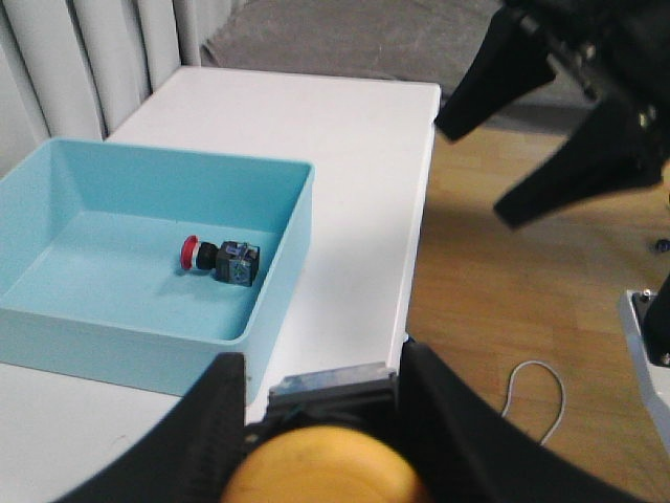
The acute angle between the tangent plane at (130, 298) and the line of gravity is 90 degrees.
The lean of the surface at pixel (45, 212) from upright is 1 degree.
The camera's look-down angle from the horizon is 46 degrees.
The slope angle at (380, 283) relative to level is 0 degrees.
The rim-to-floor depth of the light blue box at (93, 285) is 9.2 cm.
